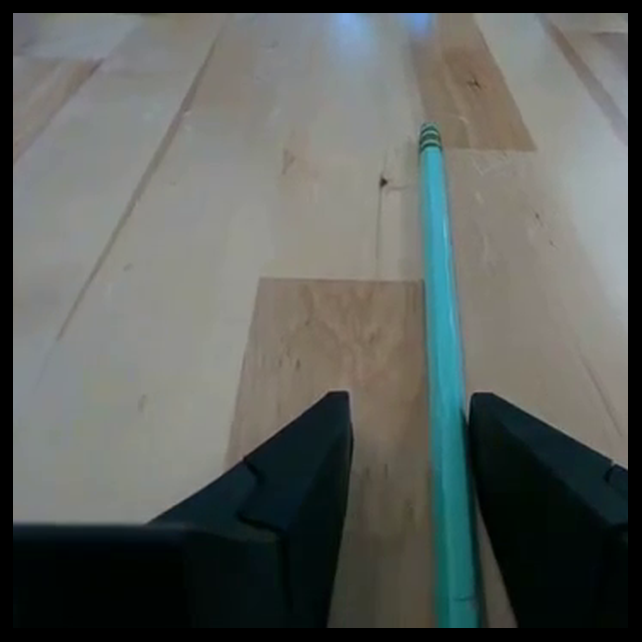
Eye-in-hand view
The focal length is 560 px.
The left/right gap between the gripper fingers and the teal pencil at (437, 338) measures 0.01 meters right.
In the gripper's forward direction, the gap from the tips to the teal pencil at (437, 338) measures 0.03 meters.
